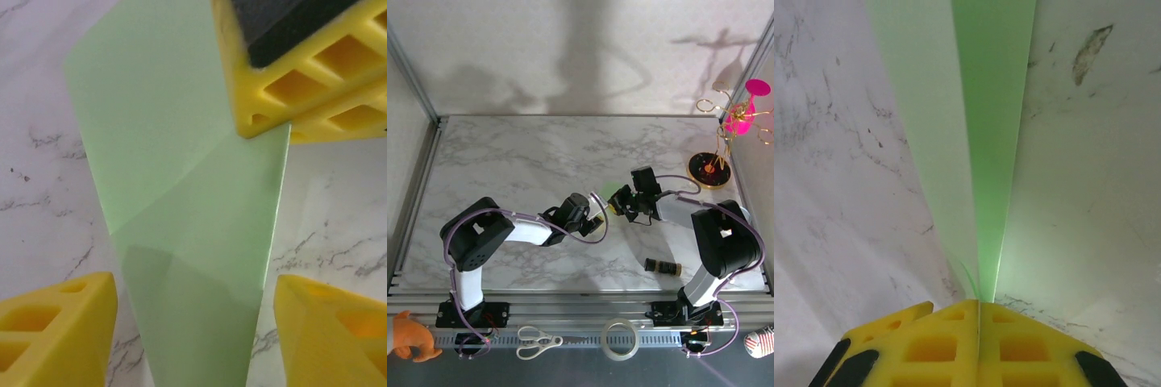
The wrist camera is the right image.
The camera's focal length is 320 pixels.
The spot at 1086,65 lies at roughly 74 mm from the camera.
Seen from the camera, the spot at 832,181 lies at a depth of 245 mm.
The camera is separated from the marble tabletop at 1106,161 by 82 mm.
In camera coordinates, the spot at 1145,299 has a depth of 92 mm.
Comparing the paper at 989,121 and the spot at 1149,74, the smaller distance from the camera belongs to the spot at 1149,74.
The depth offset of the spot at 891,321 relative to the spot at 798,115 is -88 mm.
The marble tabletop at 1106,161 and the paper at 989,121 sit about 37 mm from each other.
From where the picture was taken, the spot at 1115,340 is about 108 mm away.
